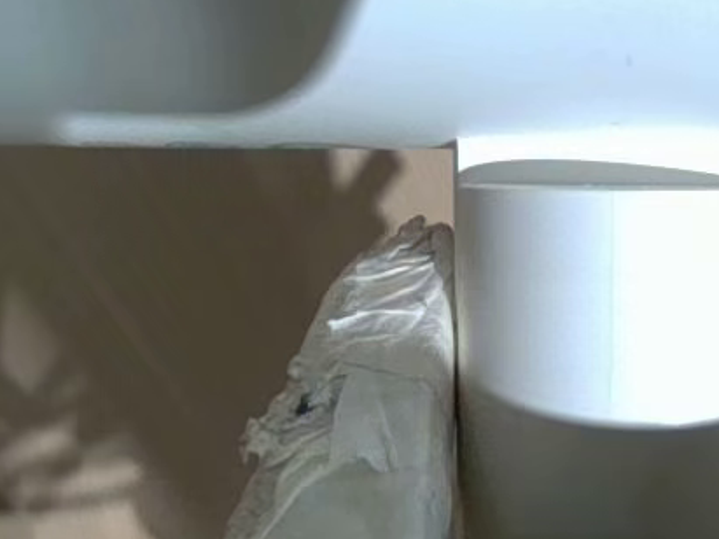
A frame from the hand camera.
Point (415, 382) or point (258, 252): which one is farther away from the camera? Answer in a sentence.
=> Point (258, 252) is farther.
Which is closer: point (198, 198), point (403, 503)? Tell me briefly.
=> Point (403, 503), I think.
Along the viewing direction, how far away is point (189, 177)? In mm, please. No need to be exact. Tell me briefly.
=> Roughly 306 mm from the viewpoint.
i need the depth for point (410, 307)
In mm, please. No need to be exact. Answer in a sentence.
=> The depth is 116 mm.
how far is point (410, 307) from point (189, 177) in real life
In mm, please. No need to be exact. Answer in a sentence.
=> It comes to 198 mm.
